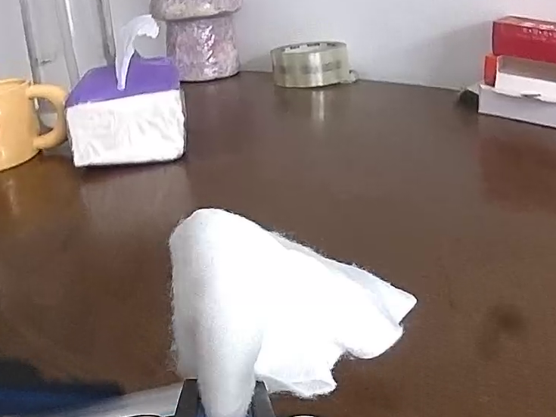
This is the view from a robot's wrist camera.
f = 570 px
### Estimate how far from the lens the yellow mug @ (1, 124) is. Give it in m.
0.53 metres.

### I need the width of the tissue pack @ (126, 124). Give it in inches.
4 inches.

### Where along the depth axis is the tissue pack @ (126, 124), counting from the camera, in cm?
48 centimetres.

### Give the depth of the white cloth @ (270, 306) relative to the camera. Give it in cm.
14 centimetres.

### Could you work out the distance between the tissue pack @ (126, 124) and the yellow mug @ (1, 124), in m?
0.15 metres.

